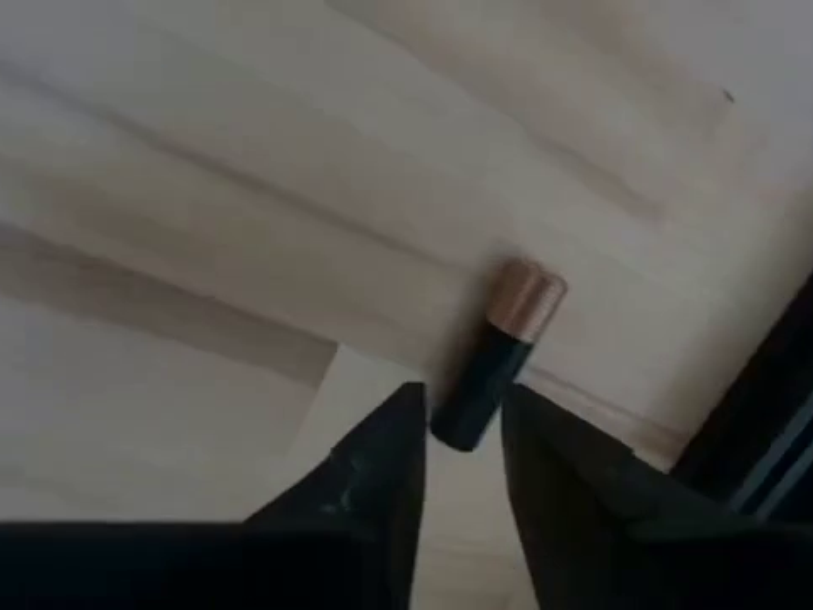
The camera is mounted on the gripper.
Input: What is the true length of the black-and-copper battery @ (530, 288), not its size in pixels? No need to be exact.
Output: The estimate for the length of the black-and-copper battery @ (530, 288) is 53 mm.
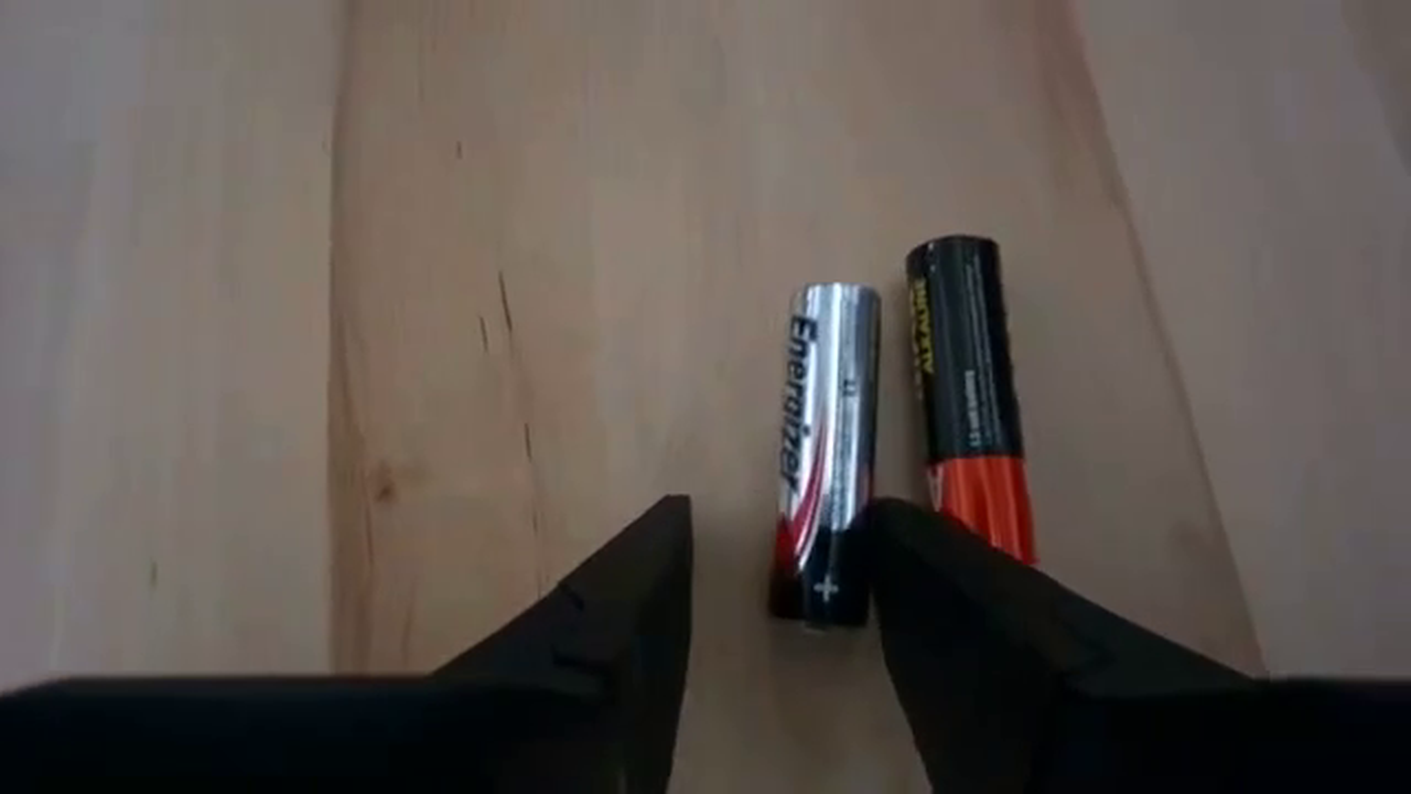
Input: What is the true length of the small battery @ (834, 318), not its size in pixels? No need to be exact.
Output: The estimate for the length of the small battery @ (834, 318) is 48 mm.
